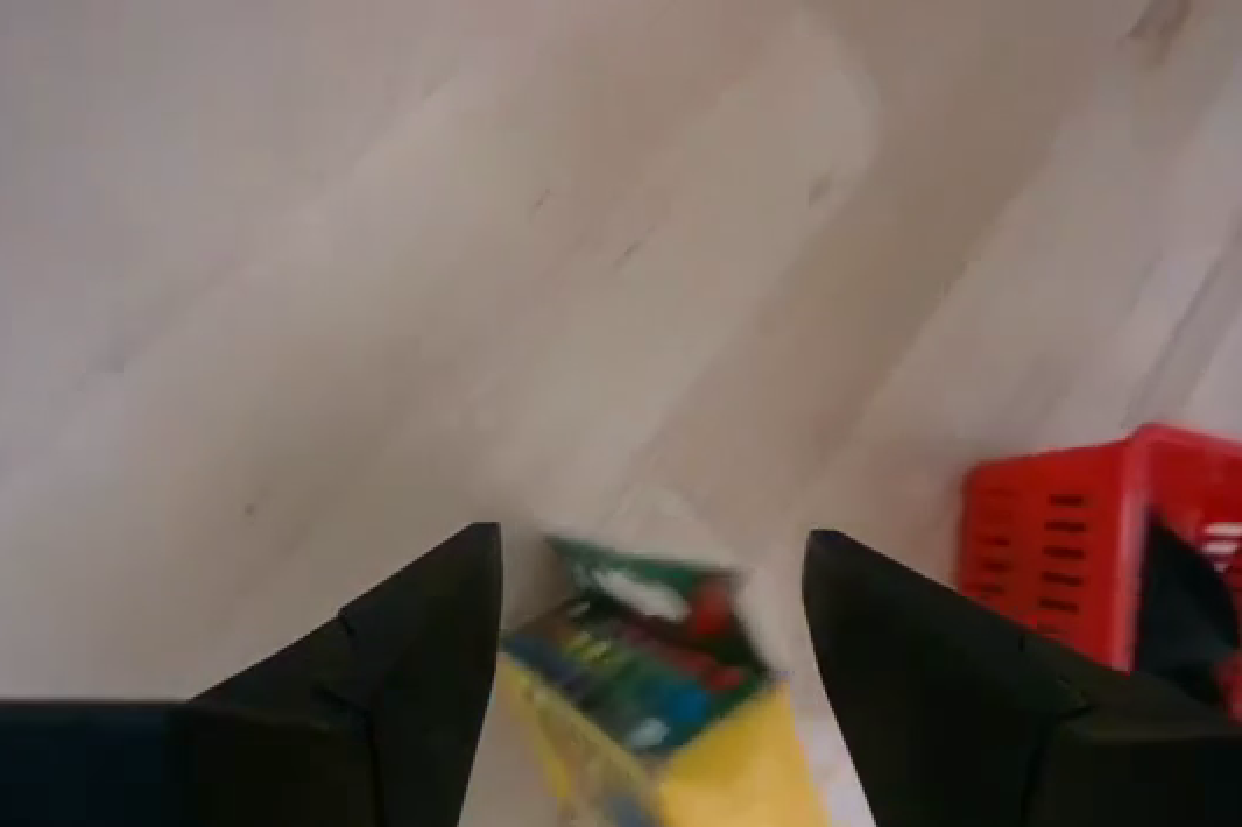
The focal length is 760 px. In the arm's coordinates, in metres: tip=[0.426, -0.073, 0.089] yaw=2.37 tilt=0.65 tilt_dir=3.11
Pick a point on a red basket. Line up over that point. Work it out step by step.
Red basket: pixel (1054, 504)
Going straight down, the gripper lands at: (460, 533)
Offset right in the image ≈ 0.166 m
Offset up in the image ≈ 0.006 m
Image right, in the arm's axes = (cos(yaw), sin(yaw)) = (cos(2.37), sin(2.37)) = (-0.717, 0.697)
Image up, in the arm's axes = (-sin(yaw), cos(yaw)) = (-0.697, -0.717)
Move = offset right * image right + offset up * image up = 0.166 * (-0.717, 0.697) + 0.006 * (-0.697, -0.717) = (-0.123, 0.111) m
Goal = tip + move = (0.426, -0.073) + (-0.123, 0.111) = (0.303, 0.038) m
Distance to move = sqrt((-0.123)^2 + 0.111^2) = 0.166 m
Already lined up (within 0.02 m)? 0.166 >= 0.02, so no
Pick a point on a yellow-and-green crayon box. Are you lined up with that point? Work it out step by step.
Yellow-and-green crayon box: pixel (621, 639)
Going straight down, the gripper lands at: (460, 533)
Offset right in the image ≈ 0.022 m
Offset up in the image ≈ -0.019 m
Image right, in the arm's axes = (cos(yaw), sin(yaw)) = (cos(2.37), sin(2.37)) = (-0.717, 0.697)
Image up, in the arm's axes = (-sin(yaw), cos(yaw)) = (-0.697, -0.717)
Move = offset right * image right + offset up * image up = 0.022 * (-0.717, 0.697) + (-0.019) * (-0.697, -0.717) = (-0.003, 0.029) m
Goal = tip + move = (0.426, -0.073) + (-0.003, 0.029) = (0.423, -0.044) m
Distance to move = sqrt((-0.003)^2 + 0.029^2) = 0.029 m
Lined up (within 0.02 m)? 0.029 >= 0.02, so no
